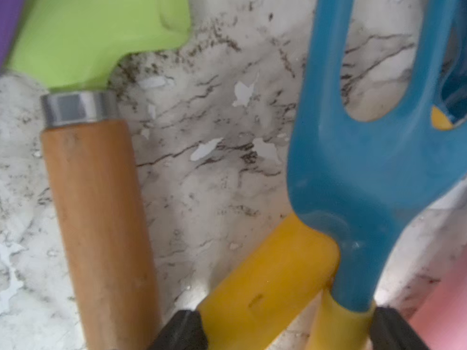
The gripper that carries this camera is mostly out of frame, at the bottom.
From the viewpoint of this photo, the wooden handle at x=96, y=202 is 9 centimetres away.
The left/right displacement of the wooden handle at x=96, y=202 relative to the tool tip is 6 centimetres left.
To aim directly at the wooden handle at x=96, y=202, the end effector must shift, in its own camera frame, up.
